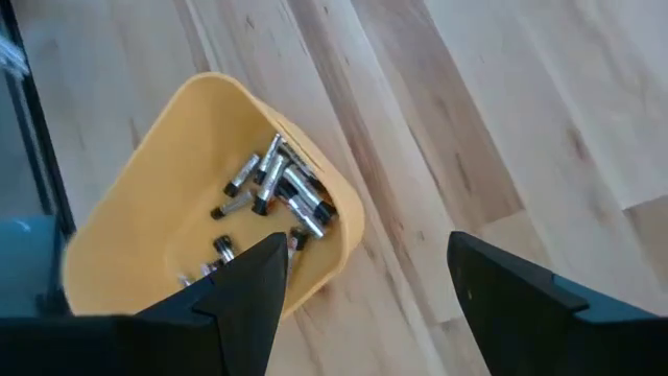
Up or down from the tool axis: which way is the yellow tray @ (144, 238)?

Down.

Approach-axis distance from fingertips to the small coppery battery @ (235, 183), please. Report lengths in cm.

Around 15.9 cm.

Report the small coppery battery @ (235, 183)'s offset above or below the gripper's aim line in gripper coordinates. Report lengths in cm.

3.6 cm down.

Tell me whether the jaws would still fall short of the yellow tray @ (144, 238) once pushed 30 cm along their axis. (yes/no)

No.

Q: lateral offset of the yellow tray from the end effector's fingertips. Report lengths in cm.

17.0 cm to the left.

